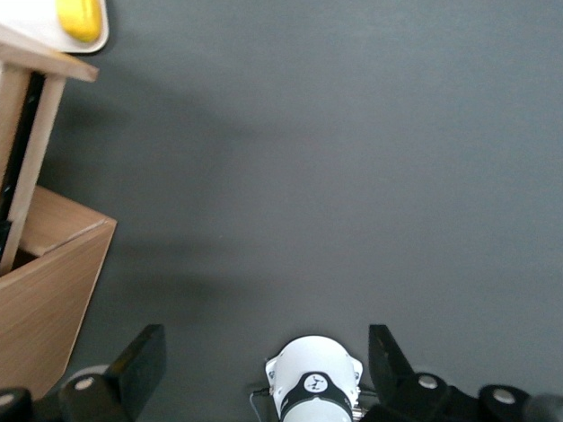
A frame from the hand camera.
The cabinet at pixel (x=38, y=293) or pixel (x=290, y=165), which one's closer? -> the cabinet at pixel (x=38, y=293)
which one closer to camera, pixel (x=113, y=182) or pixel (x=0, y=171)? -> pixel (x=0, y=171)
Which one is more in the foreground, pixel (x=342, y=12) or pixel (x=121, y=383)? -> pixel (x=121, y=383)
